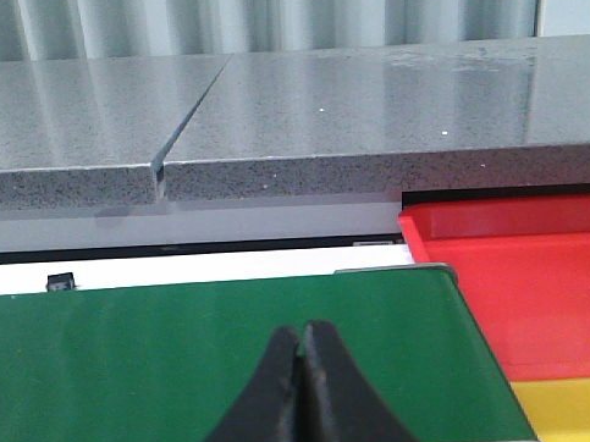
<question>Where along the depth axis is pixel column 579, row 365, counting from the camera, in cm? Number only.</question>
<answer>40.2</answer>
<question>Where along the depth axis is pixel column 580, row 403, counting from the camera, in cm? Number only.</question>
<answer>34.4</answer>
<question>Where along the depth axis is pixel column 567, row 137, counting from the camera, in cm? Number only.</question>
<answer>54.0</answer>
